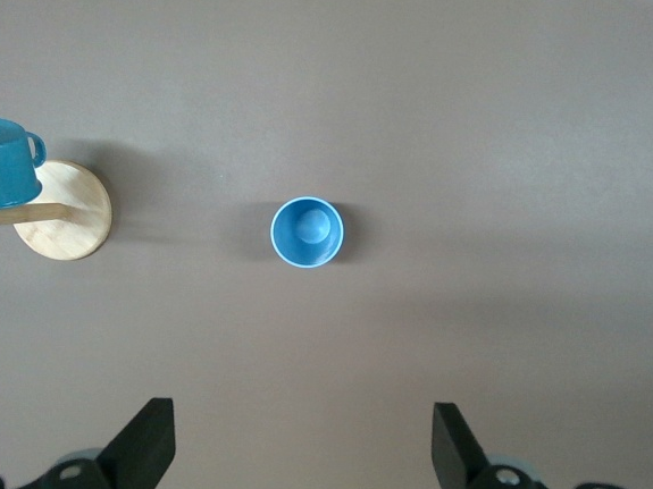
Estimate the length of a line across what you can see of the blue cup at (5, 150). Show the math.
Actual size ≈ 8.8 cm
Edge pixels: (5, 119), (5, 207)
Size in pixels = 207 - 119 = 88 px
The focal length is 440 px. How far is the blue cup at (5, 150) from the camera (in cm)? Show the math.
Distance from the camera = focal length · actual size / size in pixels = 440 · 8.8 / 88 = 44.0 cm
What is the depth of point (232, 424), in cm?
63.3
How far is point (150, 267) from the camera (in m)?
0.598
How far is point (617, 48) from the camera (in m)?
0.548
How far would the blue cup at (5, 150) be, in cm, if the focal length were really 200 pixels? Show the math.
Distance from the camera = focal length · actual size / size in pixels = 200 · 8.8 / 88 = 20.0 cm
